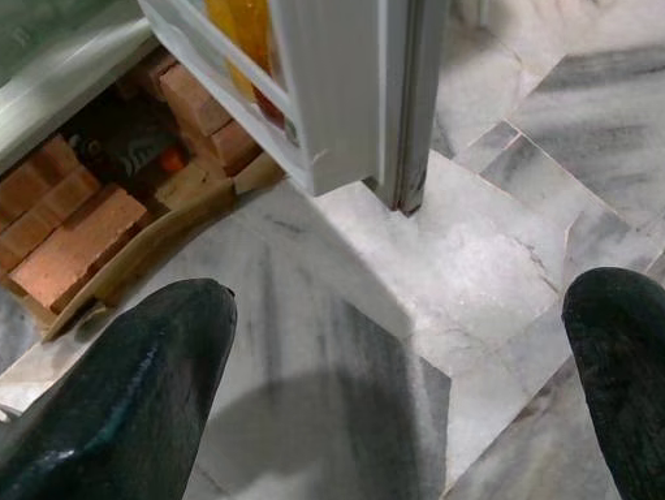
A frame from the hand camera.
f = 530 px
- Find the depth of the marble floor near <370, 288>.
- About 81.0 centimeters from the camera.
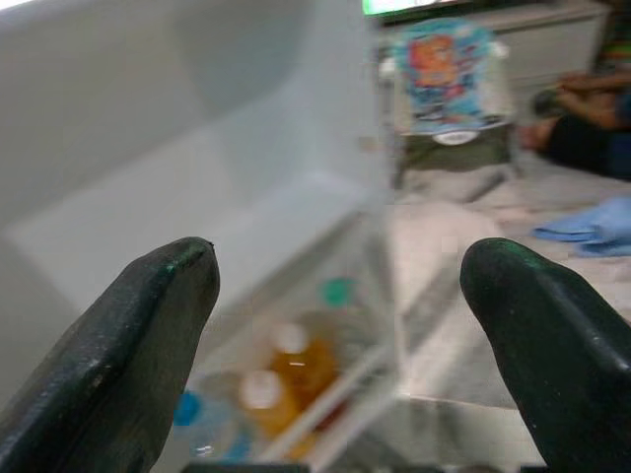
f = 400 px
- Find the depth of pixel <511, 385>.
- About 8.5 centimeters from the camera.
